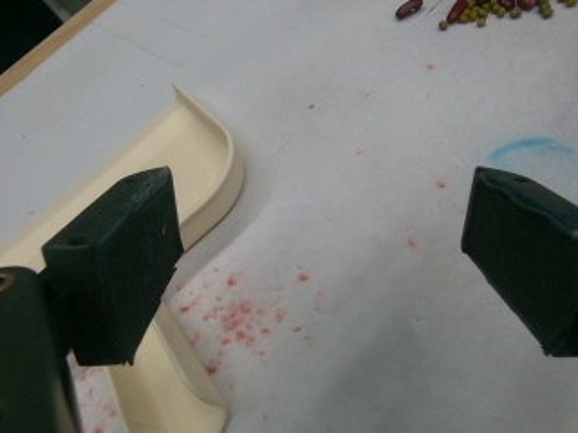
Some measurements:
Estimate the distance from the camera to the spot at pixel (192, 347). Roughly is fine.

0.16m

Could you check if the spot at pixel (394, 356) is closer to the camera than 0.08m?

no

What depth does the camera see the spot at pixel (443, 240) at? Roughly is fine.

0.15m

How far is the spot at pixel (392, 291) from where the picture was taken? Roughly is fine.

0.15m

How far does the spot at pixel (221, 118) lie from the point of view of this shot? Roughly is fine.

0.23m

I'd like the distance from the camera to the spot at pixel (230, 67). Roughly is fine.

0.25m

